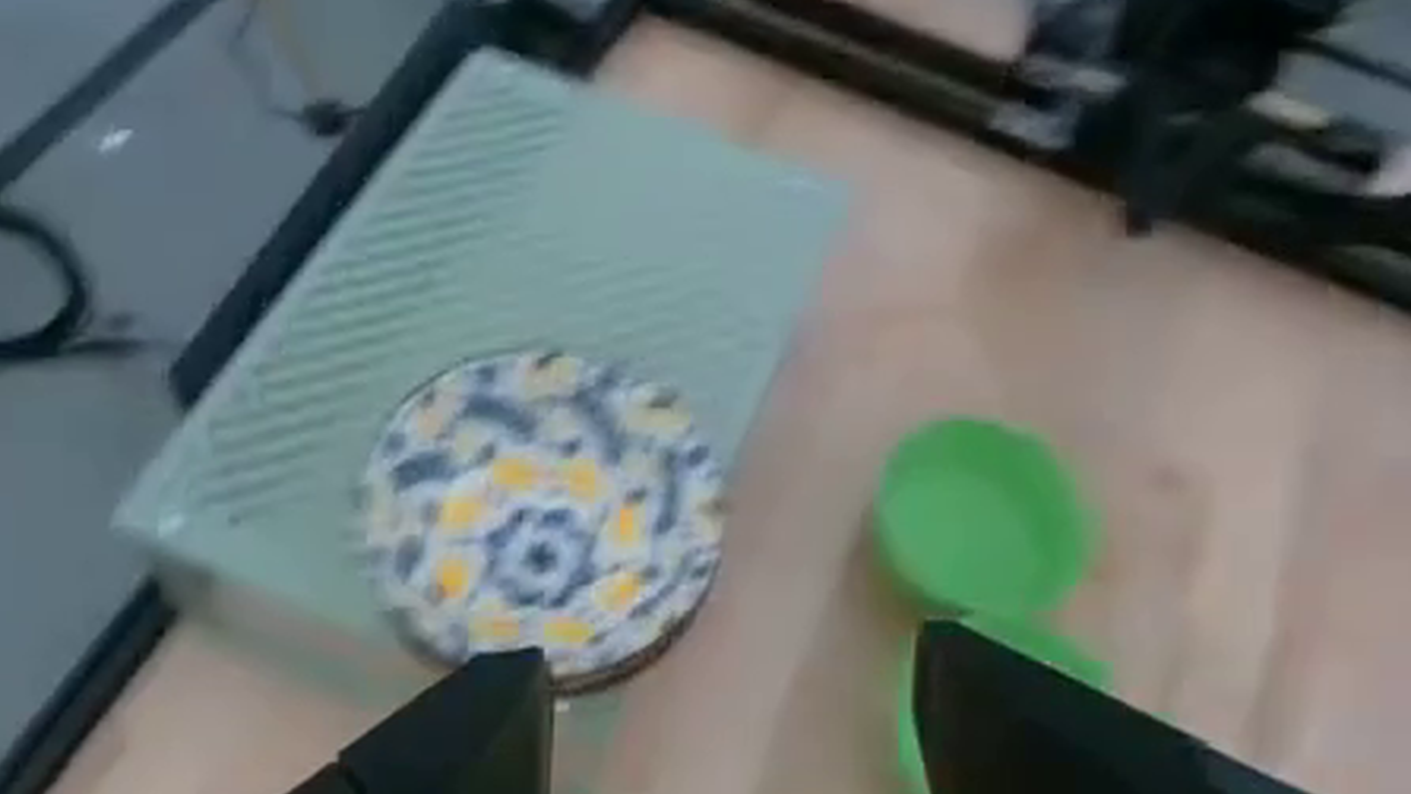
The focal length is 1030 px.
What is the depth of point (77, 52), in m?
1.933
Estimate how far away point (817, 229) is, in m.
0.517
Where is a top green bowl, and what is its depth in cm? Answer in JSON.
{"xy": [982, 517], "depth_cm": 59.5}
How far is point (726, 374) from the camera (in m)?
0.470
